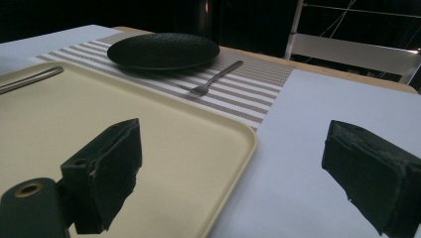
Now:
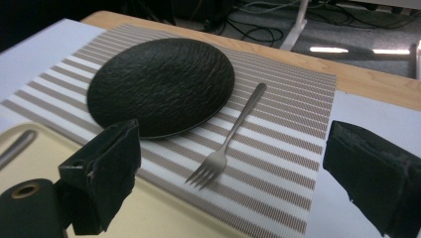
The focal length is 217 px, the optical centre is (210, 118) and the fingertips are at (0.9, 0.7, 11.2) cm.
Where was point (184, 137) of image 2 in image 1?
[176, 79]
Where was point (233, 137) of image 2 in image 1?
[213, 81]
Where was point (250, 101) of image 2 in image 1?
[229, 67]
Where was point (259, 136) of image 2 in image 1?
[233, 82]
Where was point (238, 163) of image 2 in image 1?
[216, 92]
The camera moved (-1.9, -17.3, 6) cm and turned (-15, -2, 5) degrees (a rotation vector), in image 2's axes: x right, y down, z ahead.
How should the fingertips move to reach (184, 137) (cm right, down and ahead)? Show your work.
In image 1: (176, 79)
Lens distortion: small
Without the rotation = (176, 79) rotated by (15, 2, -5) degrees = (175, 20)
Disparity in y = 20 - 137 = -117 px
Pixels from centre = 20 - 118 = -98 px
Depth = (focal length * move down - pixels from centre * move ahead) / disparity = (217 * (-17.3) - (-98) * 6) / (-117) = (-3754.1 - (-588)) / (-117) = -3166.1 / (-117) = 27.1 cm
Right of the camera = (x - centre x) * depth / focal length = (184 - 210) * 27.1 / 217 = -3.2 cm
Down from the camera = (y - centre y) * depth / focal length = (137 - 118) * 27.1 / 217 = 2.4 cm
Offset = (right, down, depth) - fingertips = (-3.2, 2.4, 27.1) - (0.9, 0.7, 11.2) = (-4.1, 1.7, 15.9) cm
Between the fingers? no
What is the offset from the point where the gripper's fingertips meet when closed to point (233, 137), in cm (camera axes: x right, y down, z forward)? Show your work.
In image 1: (213, 81)
Lens distortion: small
Without the rotation = (213, 81) rotated by (15, 2, -5) degrees = (215, 18)
Disparity in y = 18 - 137 = -119 px
Pixels from centre = 18 - 118 = -100 px
Depth = (focal length * move down - pixels from centre * move ahead) / disparity = (217 * (-17.3) - (-100) * 6) / (-119) = (-3754.1 - (-600)) / (-119) = -3154.1 / (-119) = 26.5 cm
Right of the camera = (x - centre x) * depth / focal length = (233 - 210) * 26.5 / 217 = 2.8 cm
Down from the camera = (y - centre y) * depth / focal length = (137 - 118) * 26.5 / 217 = 2.3 cm
Offset = (right, down, depth) - fingertips = (2.8, 2.3, 26.5) - (0.9, 0.7, 11.2) = (1.9, 1.6, 15.3) cm
Between the fingers? no
